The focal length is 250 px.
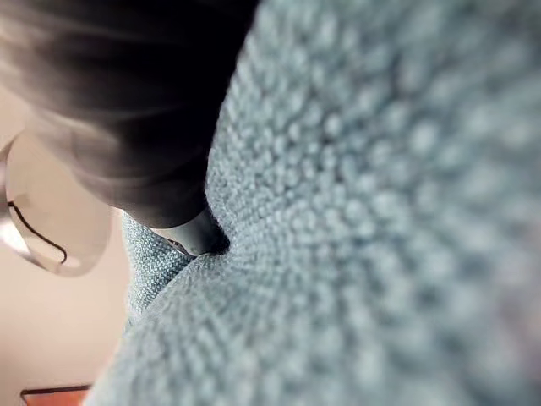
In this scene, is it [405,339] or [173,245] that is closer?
[405,339]

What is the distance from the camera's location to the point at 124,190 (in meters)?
0.062

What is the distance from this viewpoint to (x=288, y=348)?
3.4cm

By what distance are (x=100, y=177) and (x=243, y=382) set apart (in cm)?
5.7

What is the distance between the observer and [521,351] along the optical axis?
2.4 centimetres

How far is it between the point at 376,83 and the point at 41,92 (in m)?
0.049

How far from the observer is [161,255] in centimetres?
9.4

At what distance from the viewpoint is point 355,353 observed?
0.097 ft

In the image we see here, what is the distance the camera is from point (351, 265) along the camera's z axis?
0.117 ft

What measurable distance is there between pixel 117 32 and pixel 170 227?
48mm

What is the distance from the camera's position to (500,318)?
0.026 m

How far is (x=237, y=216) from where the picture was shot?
5.7 centimetres

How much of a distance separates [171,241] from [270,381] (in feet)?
0.211

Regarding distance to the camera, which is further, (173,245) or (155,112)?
(173,245)

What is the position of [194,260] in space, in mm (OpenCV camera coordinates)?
(-20, 14, 74)

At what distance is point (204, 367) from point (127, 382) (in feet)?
0.070

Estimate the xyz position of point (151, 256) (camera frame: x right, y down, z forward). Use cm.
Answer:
(-4.2, 1.6, 9.5)

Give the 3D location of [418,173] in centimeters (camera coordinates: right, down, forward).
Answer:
(1.9, -0.5, 3.2)

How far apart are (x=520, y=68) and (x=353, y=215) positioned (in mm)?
23

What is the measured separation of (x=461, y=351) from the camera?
0.087 ft
